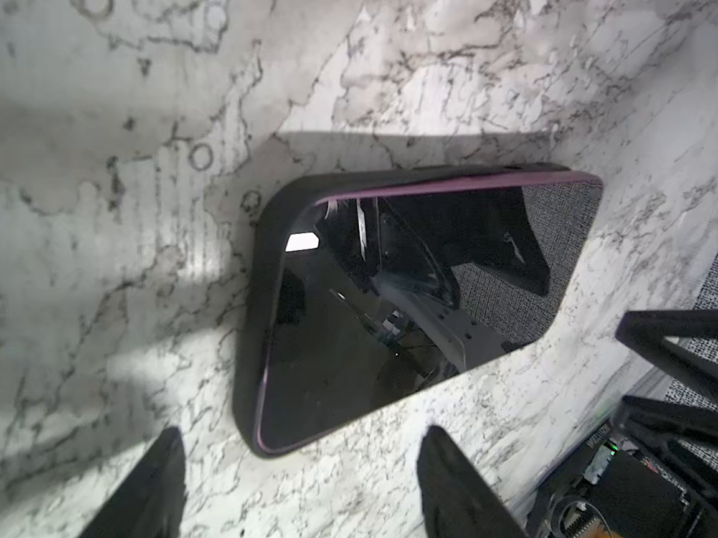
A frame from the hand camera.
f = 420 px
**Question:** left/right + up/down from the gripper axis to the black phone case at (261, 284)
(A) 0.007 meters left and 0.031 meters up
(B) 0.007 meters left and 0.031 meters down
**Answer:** A

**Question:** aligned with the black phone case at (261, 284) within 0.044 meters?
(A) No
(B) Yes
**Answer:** B

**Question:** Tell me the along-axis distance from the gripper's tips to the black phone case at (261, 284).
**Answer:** 0.017 meters

